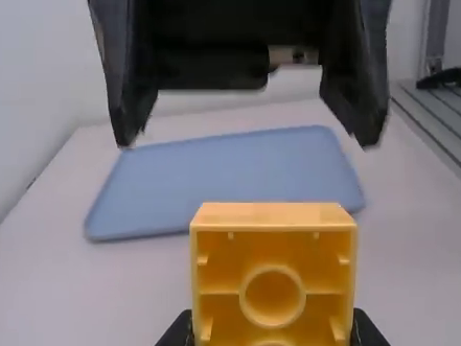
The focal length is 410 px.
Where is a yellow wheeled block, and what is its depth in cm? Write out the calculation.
Position in the image: (275, 262)
Edge pixels: (193, 317), (351, 317)
Size in the image = 351 - 193 = 158 px
Real size ~ 3.1 cm
Depth = focal length * real size / size in the image = 410 * 3.1 / 158 = 8.0 cm
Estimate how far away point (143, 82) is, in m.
0.148
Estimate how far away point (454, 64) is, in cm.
85.2
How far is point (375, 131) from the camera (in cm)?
12.8
